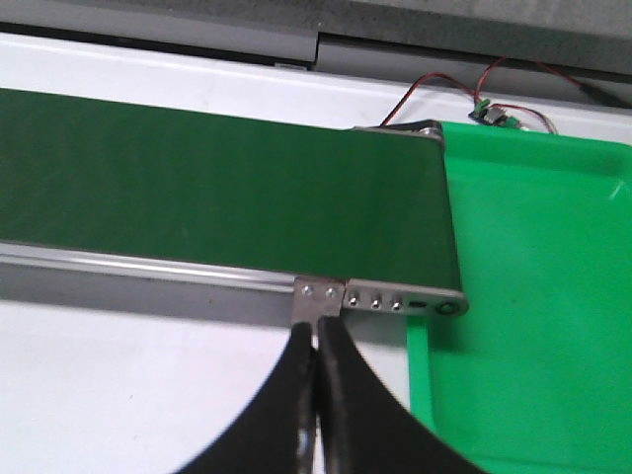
Operator: Tell me the distance from the camera to the green tray near x=533, y=297.
(1) 710 millimeters
(2) 392 millimeters
(3) 216 millimeters
(4) 1287 millimeters
Robot: 2
Operator: How far from the camera would you say point x=63, y=108 is?
(1) 386 millimeters
(2) 218 millimeters
Robot: 1
Operator: Tell me how far into the scene point x=152, y=190 sits, measured from the camera.
(1) 552 millimeters
(2) 212 millimeters
(3) 132 millimeters
(4) 342 millimeters
Robot: 4
